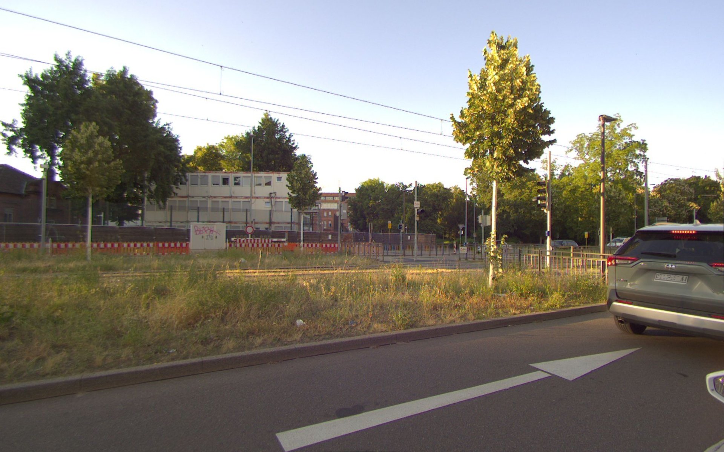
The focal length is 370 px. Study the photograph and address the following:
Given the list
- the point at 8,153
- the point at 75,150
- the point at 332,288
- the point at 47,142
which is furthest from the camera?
the point at 8,153

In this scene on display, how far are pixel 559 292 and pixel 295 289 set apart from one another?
601 centimetres

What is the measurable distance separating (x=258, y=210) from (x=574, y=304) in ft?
130

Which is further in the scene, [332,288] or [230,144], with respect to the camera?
[230,144]

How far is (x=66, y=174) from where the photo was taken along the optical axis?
16.5m

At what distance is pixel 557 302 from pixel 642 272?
240cm

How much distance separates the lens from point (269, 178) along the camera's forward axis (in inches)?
1698

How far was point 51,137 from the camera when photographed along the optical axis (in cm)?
3145

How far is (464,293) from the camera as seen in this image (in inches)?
299

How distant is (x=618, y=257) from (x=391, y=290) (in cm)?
429

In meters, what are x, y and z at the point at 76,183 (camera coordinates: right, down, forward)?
(-12.86, -1.96, 16.56)

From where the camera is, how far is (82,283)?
23.2ft

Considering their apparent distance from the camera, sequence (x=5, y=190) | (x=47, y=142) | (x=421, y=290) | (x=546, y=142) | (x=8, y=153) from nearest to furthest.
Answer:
(x=421, y=290) < (x=546, y=142) < (x=47, y=142) < (x=8, y=153) < (x=5, y=190)

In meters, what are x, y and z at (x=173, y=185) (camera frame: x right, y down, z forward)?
(-21.99, -4.78, 42.68)

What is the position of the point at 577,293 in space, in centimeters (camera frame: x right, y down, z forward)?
(474, 140, 828)

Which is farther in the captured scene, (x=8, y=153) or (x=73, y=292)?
(x=8, y=153)

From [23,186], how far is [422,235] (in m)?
52.7

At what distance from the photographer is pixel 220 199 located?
4285 centimetres

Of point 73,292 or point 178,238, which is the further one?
point 178,238

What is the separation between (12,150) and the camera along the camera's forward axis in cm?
3445

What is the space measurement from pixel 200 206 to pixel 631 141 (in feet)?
216

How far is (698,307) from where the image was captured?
14.3 feet

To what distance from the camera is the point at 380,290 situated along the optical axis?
26.1 ft
